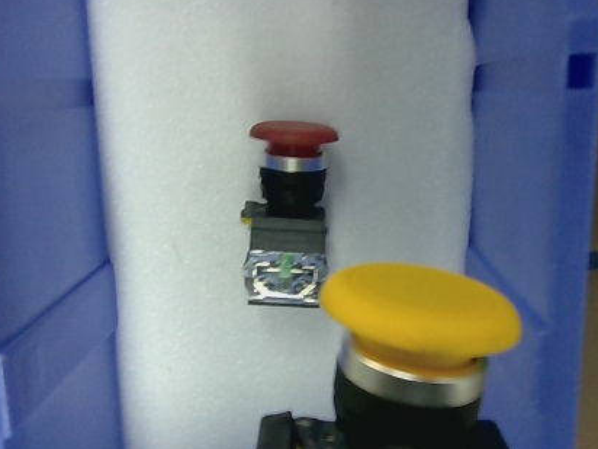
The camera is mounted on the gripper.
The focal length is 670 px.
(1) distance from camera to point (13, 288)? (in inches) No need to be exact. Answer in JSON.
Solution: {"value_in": 9}
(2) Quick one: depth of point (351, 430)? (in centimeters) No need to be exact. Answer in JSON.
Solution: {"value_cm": 14}
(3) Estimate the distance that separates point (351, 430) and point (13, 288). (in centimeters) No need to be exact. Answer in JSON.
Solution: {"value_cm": 15}
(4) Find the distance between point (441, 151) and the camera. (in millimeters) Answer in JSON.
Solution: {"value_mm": 305}
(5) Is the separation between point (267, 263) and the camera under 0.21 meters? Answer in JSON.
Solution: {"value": false}
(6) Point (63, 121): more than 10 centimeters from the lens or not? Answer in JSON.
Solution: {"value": true}
